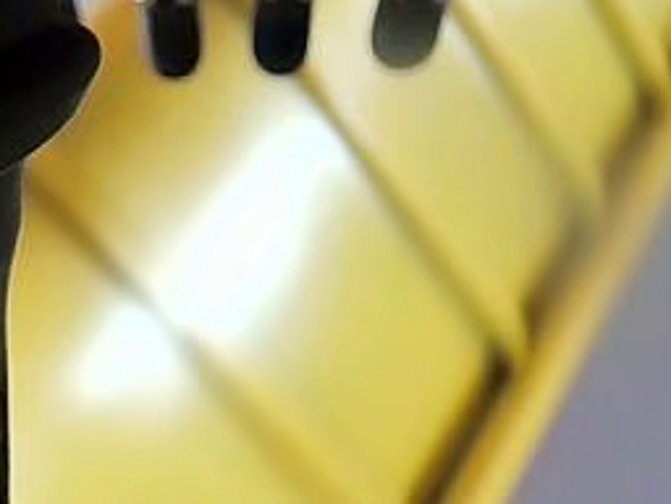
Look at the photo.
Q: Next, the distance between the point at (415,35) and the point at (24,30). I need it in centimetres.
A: 12.6 cm
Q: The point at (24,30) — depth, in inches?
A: 2.2 in
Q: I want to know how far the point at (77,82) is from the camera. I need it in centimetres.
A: 6.0 cm
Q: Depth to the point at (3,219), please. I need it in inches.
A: 2.3 in
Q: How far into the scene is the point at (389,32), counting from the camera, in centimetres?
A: 17.4 cm
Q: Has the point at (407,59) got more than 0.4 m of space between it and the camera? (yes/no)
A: No
